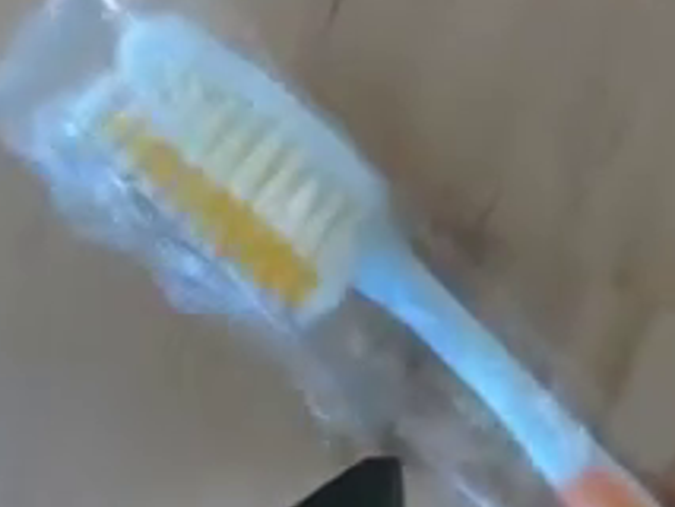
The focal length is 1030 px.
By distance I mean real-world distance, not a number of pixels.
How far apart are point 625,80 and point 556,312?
2.6 centimetres

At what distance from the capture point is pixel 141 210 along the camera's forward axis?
10.8 cm

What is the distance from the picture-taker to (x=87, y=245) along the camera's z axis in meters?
0.111

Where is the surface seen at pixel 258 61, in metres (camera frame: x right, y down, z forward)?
(-0.007, -0.019, 0.107)

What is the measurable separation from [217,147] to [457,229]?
0.026 metres

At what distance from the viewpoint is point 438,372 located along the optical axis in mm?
113

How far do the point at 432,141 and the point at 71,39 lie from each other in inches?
1.44

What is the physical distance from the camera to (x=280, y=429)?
11.5 cm

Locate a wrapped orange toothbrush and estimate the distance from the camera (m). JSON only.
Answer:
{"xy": [442, 404], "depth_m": 0.114}

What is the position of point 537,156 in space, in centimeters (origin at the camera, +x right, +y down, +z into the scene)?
(2.1, -1.0, 10.8)

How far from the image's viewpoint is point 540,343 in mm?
112

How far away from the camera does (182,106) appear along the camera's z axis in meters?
0.102

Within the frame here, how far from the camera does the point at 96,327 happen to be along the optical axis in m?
0.113

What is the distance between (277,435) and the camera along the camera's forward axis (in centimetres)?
11.5

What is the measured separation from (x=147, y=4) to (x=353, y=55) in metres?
0.020
